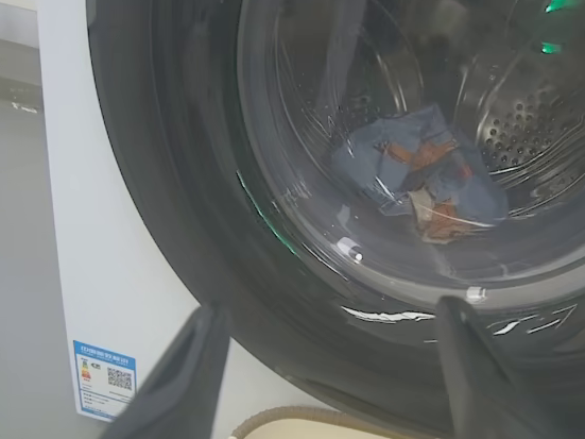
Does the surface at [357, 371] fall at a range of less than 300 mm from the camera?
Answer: No
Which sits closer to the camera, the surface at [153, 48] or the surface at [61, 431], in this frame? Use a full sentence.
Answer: The surface at [153, 48] and the surface at [61, 431] differ in depth, and the closer of them is the surface at [153, 48].
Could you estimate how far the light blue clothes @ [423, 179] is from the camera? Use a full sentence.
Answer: Relative to the camera, the light blue clothes @ [423, 179] sits at a depth of 444 mm.
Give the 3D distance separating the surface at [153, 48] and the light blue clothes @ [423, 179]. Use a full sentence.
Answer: The estimated distance from the light blue clothes @ [423, 179] to the surface at [153, 48] is 235 mm.
